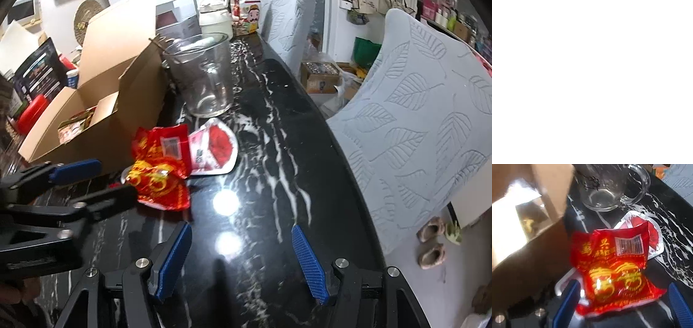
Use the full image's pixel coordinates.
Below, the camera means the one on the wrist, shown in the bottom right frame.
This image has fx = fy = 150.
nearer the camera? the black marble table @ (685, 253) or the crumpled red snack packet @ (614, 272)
crumpled red snack packet
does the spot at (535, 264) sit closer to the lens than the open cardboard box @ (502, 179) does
yes
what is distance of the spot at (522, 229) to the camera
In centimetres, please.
14.3
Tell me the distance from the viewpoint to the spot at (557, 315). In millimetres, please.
79
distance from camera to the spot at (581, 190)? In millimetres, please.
214
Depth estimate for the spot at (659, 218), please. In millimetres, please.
226
